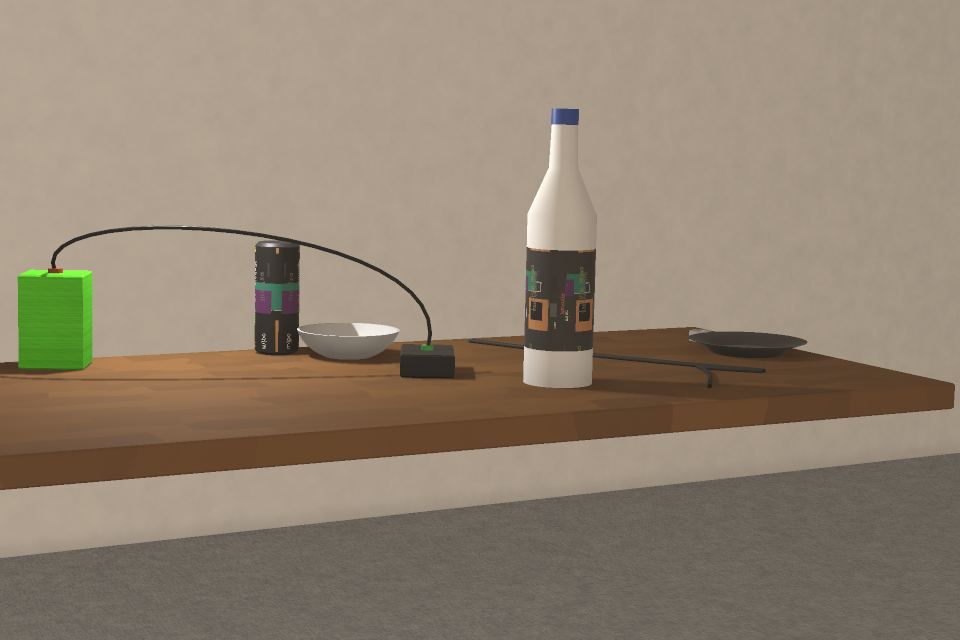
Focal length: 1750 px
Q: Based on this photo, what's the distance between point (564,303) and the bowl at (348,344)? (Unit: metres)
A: 0.29 m.
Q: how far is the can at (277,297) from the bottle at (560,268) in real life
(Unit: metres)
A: 0.38 m.
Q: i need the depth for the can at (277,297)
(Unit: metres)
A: 2.07 m.
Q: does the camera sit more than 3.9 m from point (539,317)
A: No.
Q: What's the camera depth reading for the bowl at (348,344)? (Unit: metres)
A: 2.04 m.
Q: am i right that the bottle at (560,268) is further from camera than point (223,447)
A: Yes.
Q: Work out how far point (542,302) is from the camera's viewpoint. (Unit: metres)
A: 1.89 m.
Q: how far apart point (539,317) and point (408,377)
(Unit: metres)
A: 0.17 m.
